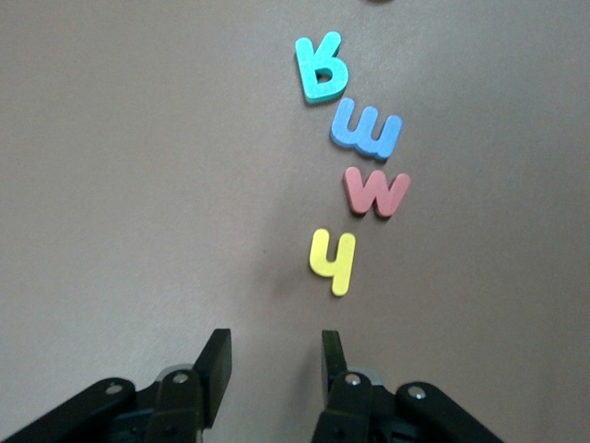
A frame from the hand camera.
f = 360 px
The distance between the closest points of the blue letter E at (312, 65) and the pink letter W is 3.9 cm.
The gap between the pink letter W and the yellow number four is 1.1 cm.
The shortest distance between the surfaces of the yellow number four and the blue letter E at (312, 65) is 7.0 cm.
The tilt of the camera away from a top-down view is 1 deg.
